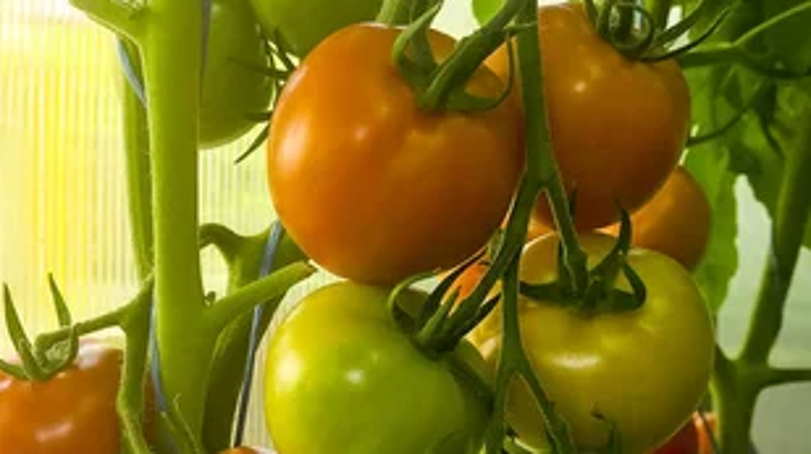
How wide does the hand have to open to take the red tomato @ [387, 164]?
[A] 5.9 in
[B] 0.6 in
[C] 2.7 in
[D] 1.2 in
[C]
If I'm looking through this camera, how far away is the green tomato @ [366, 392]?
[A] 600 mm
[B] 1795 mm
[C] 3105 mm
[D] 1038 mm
[A]
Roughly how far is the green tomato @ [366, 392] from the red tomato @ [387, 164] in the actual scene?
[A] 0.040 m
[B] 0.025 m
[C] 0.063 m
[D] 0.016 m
[C]
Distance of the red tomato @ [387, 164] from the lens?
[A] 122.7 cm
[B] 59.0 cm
[B]
